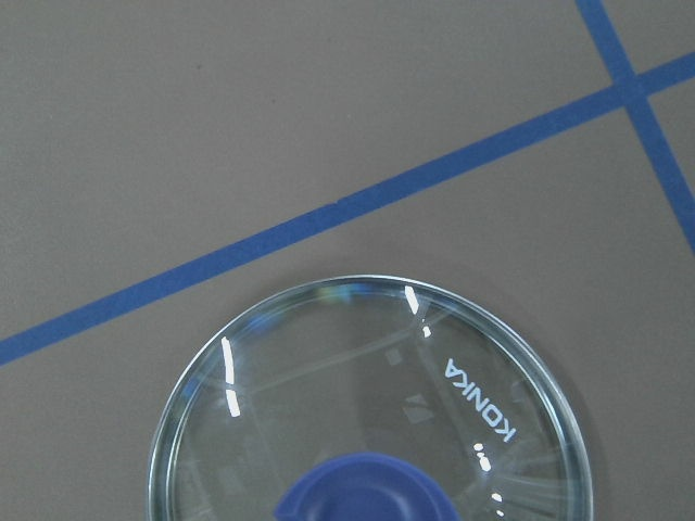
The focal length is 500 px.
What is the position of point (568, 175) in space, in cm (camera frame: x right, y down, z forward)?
(9.2, -3.6, 21.0)

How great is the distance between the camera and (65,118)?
22.1 cm

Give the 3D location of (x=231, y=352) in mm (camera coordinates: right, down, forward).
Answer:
(-49, 38, 212)

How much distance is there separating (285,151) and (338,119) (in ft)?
0.087

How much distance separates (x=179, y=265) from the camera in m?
0.215

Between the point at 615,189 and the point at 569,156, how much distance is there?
0.023 m

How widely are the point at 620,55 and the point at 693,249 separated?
8.6 cm

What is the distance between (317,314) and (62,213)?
0.393 feet

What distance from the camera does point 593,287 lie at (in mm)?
207

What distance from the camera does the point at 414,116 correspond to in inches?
8.44

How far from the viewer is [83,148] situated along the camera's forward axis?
0.220 meters

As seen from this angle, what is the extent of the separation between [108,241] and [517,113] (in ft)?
0.600

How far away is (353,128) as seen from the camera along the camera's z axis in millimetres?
215

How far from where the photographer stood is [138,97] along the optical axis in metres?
0.220

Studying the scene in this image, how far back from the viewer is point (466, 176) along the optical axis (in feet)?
0.696

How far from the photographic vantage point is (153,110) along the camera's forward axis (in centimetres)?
22.0

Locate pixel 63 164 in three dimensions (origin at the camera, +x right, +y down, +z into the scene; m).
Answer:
(-0.124, -0.043, 0.220)

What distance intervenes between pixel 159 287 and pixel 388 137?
117 mm
